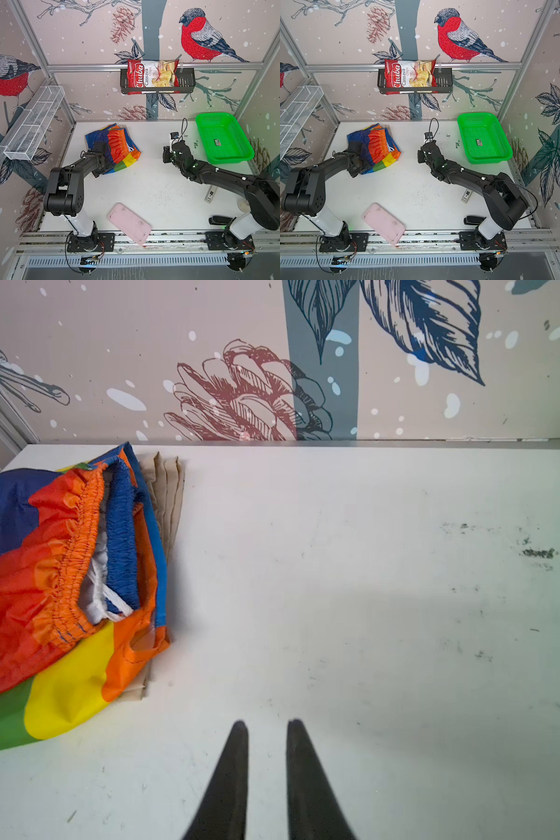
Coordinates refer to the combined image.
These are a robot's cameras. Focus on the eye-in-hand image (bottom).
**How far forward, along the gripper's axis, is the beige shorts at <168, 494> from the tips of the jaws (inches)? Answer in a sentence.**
Along the tool axis, the beige shorts at <168, 494> sits beyond the tool tip by 14.1 inches.

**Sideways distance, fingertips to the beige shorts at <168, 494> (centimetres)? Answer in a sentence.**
Measured left/right from the fingertips, the beige shorts at <168, 494> sits 13.1 centimetres to the left.

